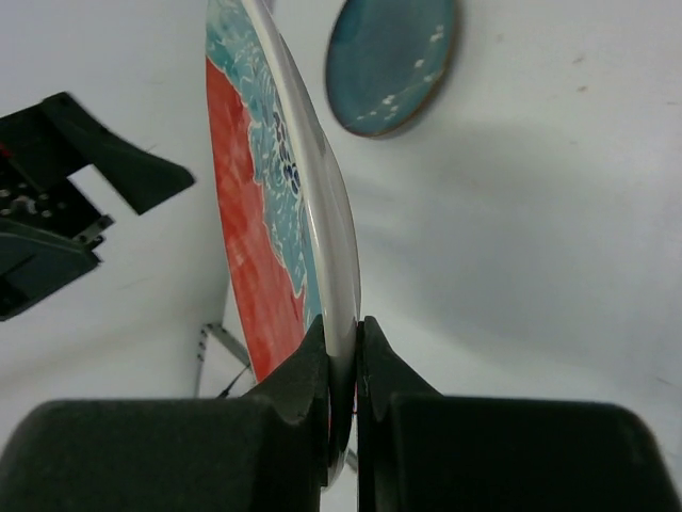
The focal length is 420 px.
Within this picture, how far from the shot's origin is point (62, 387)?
0.794 m

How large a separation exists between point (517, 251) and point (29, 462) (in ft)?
1.386

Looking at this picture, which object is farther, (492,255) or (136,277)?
(136,277)

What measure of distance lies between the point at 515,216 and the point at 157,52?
0.661 metres

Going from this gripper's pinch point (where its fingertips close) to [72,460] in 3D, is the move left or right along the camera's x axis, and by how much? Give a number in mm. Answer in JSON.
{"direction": "left", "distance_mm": 19}

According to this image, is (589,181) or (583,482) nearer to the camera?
(583,482)

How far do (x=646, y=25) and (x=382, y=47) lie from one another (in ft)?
0.940

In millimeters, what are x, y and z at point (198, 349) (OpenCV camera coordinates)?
(-337, 207, 956)

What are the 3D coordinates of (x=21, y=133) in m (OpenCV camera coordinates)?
(-0.219, -0.084, 0.280)

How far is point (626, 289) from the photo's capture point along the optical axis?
1.116 feet

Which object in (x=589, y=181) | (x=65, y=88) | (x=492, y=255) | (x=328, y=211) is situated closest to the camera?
(x=328, y=211)

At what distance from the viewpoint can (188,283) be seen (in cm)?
89.0

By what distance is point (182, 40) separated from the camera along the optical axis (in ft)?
2.413

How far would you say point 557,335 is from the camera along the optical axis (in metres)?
0.380

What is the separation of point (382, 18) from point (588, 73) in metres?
0.272

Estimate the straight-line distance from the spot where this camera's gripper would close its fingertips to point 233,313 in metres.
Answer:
0.727

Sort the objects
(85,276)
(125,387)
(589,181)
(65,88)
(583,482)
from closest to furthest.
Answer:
(583,482), (589,181), (65,88), (85,276), (125,387)

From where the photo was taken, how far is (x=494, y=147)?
16.74 inches

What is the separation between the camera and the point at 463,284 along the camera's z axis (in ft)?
1.482

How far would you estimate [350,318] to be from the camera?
0.367 feet

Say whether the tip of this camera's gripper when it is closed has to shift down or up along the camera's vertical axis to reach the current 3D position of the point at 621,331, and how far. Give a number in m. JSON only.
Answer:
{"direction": "down", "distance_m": 0.036}

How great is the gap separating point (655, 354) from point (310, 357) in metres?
0.341

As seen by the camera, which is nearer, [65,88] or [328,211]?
[328,211]

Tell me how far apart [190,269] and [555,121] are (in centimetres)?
73.8

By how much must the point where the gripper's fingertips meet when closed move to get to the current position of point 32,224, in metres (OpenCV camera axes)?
(-0.208, -0.046, 0.129)

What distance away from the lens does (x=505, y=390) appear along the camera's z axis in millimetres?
416

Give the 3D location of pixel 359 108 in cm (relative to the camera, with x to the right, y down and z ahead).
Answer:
(1.8, -19.6, 54.6)
